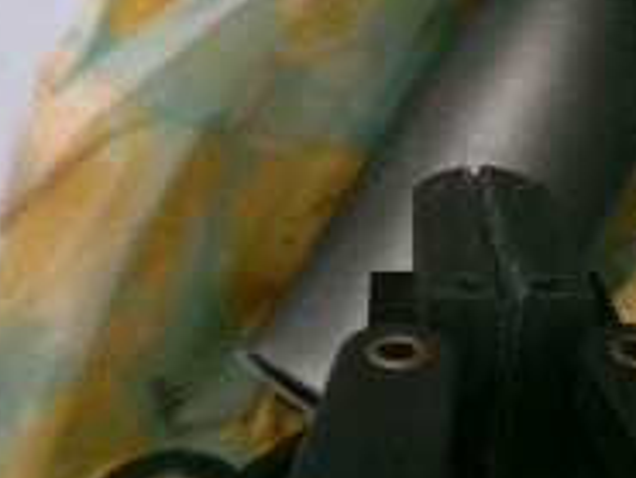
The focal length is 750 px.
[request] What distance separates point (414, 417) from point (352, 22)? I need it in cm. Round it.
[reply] 12 centimeters
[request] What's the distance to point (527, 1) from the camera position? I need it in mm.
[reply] 152 millimeters
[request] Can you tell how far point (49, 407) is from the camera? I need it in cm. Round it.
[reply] 13 centimeters
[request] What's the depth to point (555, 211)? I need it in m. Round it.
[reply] 0.09 meters
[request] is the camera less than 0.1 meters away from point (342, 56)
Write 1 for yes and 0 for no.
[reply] 0
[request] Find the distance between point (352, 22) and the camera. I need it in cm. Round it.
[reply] 16 centimeters
